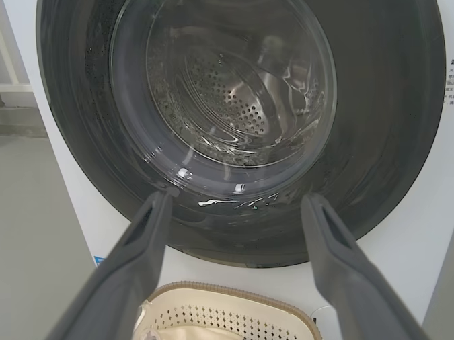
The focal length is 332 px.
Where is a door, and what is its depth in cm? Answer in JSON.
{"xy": [388, 74], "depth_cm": 29.8}
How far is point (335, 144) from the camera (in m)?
0.363
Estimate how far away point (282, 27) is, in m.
0.359
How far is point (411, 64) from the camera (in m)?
0.282
